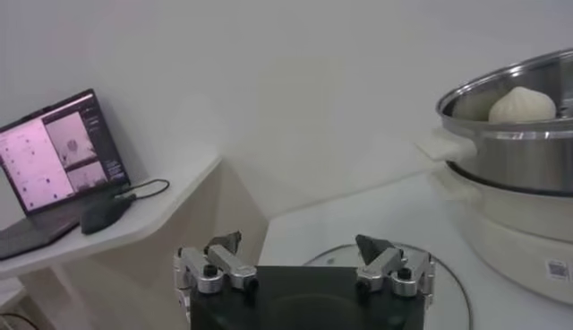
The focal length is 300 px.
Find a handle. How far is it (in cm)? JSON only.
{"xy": [442, 145], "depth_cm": 34.3}
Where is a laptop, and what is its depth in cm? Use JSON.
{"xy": [60, 160], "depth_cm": 76.6}
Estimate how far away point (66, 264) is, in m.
0.913
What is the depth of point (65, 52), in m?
0.726
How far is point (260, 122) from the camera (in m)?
0.715
